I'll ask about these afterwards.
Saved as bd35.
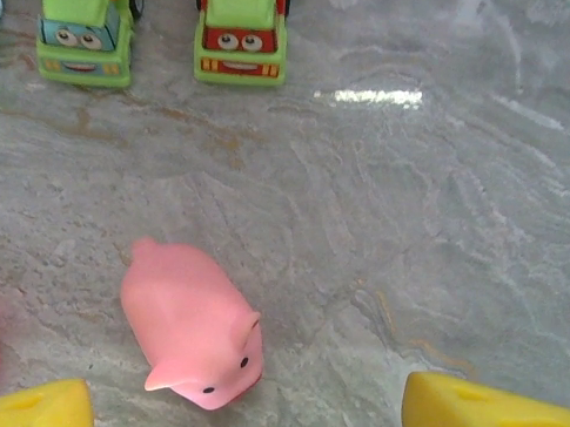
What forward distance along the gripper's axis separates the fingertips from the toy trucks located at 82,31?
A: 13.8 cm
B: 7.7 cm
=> B
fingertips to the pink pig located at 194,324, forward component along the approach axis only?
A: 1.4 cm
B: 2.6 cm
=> B
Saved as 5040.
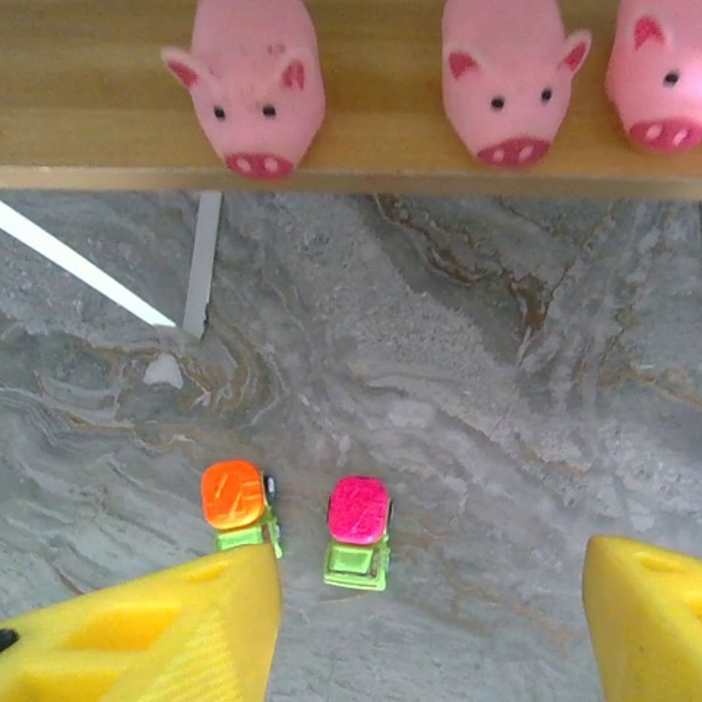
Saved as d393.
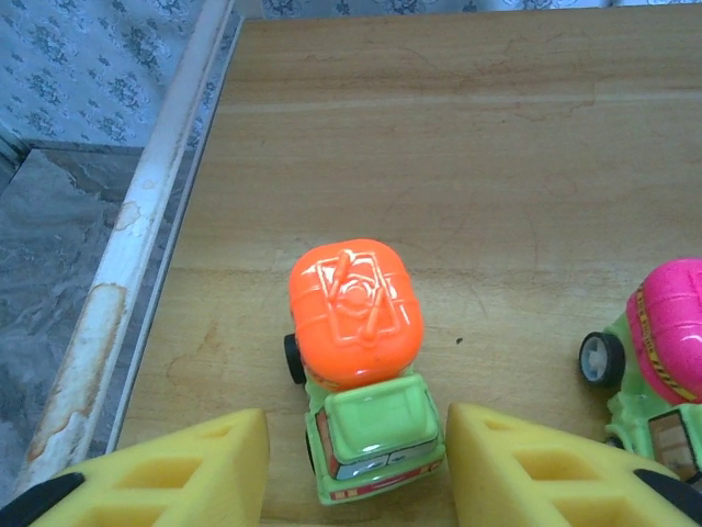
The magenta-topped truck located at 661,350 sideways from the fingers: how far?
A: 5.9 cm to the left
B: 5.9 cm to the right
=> B
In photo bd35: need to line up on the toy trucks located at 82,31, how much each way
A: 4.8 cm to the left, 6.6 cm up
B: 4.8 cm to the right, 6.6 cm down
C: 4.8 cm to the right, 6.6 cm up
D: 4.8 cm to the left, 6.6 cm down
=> A
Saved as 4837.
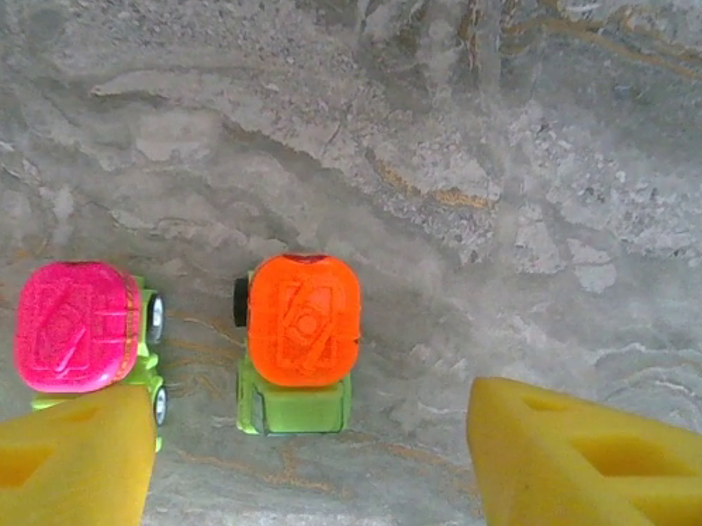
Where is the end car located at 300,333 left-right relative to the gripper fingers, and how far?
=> 0.2 cm to the left
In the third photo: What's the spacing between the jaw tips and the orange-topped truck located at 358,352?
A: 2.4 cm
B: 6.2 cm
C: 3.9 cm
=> A
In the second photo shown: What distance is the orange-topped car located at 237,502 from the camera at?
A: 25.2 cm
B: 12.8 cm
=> A
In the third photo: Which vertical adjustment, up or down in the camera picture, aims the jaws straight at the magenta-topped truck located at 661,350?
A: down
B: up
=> B
